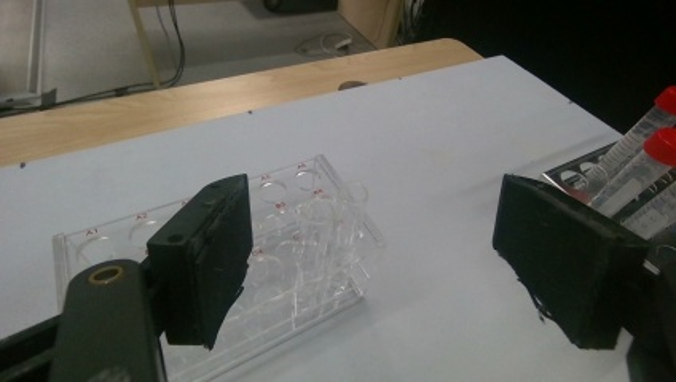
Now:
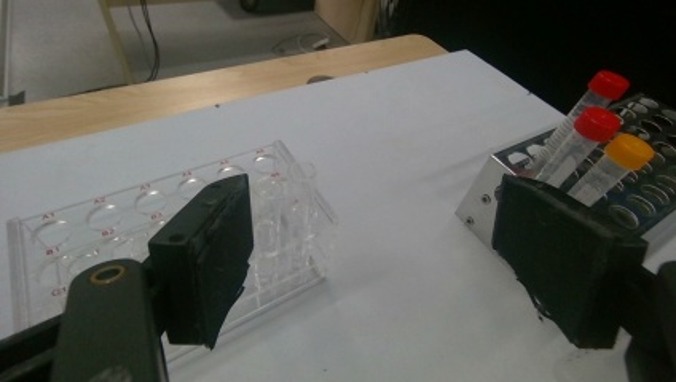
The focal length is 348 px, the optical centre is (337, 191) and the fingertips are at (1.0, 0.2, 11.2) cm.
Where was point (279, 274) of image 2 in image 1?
[318, 295]
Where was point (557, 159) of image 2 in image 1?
[618, 182]
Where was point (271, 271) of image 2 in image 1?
[311, 292]
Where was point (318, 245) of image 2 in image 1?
[359, 266]
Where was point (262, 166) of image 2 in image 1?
[303, 181]
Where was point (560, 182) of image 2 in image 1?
[621, 205]
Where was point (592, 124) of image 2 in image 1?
[666, 147]
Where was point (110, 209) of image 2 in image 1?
[152, 225]
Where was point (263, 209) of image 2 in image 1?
[307, 228]
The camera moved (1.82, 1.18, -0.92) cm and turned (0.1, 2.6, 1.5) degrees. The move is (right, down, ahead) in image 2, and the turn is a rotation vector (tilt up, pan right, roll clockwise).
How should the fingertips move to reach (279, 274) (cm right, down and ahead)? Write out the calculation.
In image 1: (318, 295)
Lens distortion: small
Without the rotation = (318, 295) rotated by (-0.1, -2.6, -1.5) degrees = (305, 297)
Shift in x = 305 - 279 = 26 px
Pixels from centre = 305 - 337 = -32 px
Depth = (focal length * move right - pixels from centre * move ahead) / shift = (348 * 1.82 - (-32) * (-0.92)) / 26 = (633.36 - 29.44) / 26 = 603.92 / 26 = 23.2 cm
Right of the camera = (x - centre x) * depth / focal length = (279 - 337) * 23.2 / 348 = -3.9 cm
Down from the camera = (y - centre y) * depth / focal length = (274 - 191) * 23.2 / 348 = 5.5 cm
From the fingertips = (right, down, depth) - fingertips = (-3.9, 5.5, 23.2) - (1.0, 0.2, 11.2) = (-4.9, 5.3, 12.0) cm
Would the fingertips close on that exact spot? no
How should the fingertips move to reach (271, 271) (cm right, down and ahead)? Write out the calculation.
In image 1: (311, 292)
Lens distortion: small
Without the rotation = (311, 292) rotated by (-0.1, -2.6, -1.5) degrees = (298, 294)
Shift in x = 298 - 271 = 27 px
Pixels from centre = 298 - 337 = -39 px
Depth = (focal length * move right - pixels from centre * move ahead) / shift = (348 * 1.82 - (-39) * (-0.92)) / 27 = (633.36 - 35.88) / 27 = 597.48 / 27 = 22.1 cm
Right of the camera = (x - centre x) * depth / focal length = (271 - 337) * 22.1 / 348 = -4.2 cm
Down from the camera = (y - centre y) * depth / focal length = (271 - 191) * 22.1 / 348 = 5.1 cm
From the fingertips = (right, down, depth) - fingertips = (-4.2, 5.1, 22.1) - (1.0, 0.2, 11.2) = (-5.2, 4.9, 10.9) cm
Would the fingertips close on that exact spot? no
